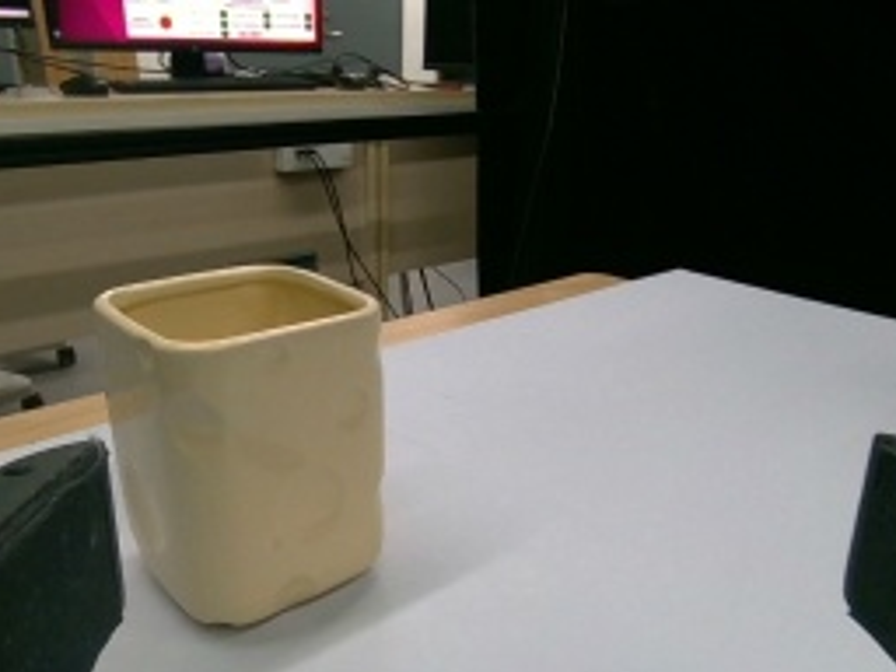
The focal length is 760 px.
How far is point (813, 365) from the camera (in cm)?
51.0
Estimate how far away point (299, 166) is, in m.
1.575
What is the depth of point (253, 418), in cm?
23.8
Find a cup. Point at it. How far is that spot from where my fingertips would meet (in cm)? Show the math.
Where the fingertips would meet: at (468, 470), depth ~ 11.4 cm
Cup: at (243, 435), depth ~ 23.7 cm
Forward = object depth - fingertip depth = 23.7 - 11.4 = 12.3 cm
Right of the fingertips ~ -6.0 cm
Down from the fingertips ~ -0.3 cm
Total distance = sqrt(forward**2 + right**2 + down**2) = sqrt(12.3**2 + (-6.0)**2 + (-0.3)**2) = 13.7 cm
